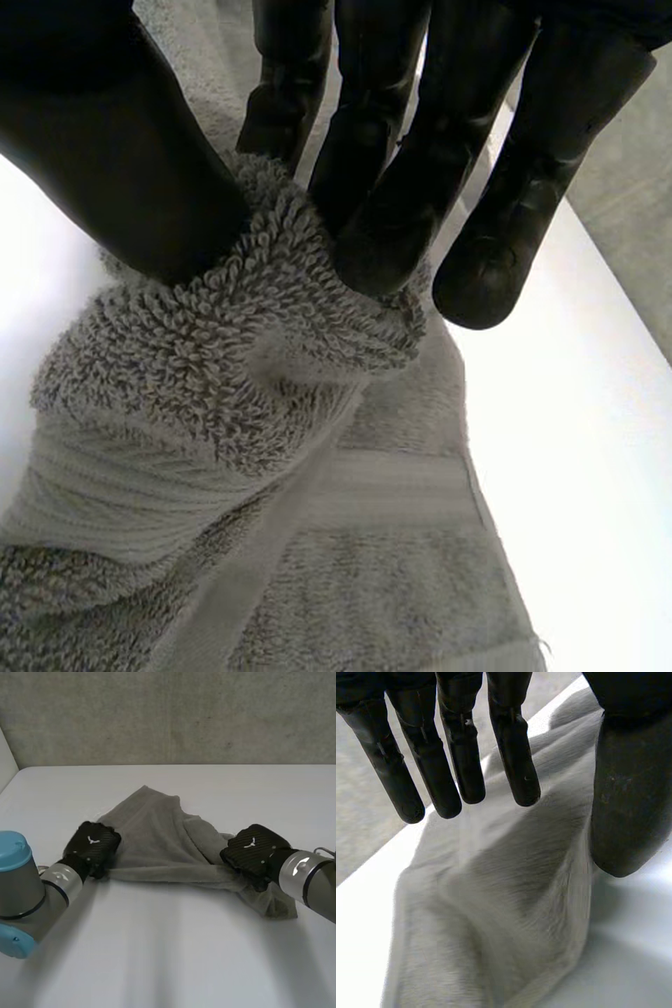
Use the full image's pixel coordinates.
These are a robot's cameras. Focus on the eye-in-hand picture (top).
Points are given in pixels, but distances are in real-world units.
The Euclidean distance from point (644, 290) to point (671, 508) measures twenty-six centimetres.
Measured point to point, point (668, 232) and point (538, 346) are twenty-seven centimetres apart.
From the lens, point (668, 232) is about sixty centimetres away.
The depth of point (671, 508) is forty-five centimetres.
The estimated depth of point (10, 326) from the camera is twenty-three centimetres.
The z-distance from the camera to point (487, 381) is thirty-nine centimetres.
